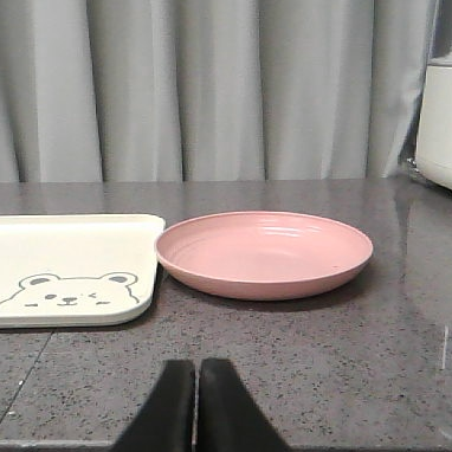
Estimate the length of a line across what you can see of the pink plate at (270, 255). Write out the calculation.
Real size ≈ 18.7 cm
Opposite edges: (157, 255), (369, 255)
Size in the image = 369 - 157 = 212 px
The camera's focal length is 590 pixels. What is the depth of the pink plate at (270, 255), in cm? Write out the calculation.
Distance = focal length · real size / size in the image = 590 · 18.7 / 212 = 52.0 cm
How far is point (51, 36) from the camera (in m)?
0.854
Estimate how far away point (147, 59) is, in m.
0.877
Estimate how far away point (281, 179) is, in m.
0.930
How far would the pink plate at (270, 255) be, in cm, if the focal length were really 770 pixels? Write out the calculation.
Distance = focal length · real size / size in the image = 770 · 18.7 / 212 = 67.9 cm
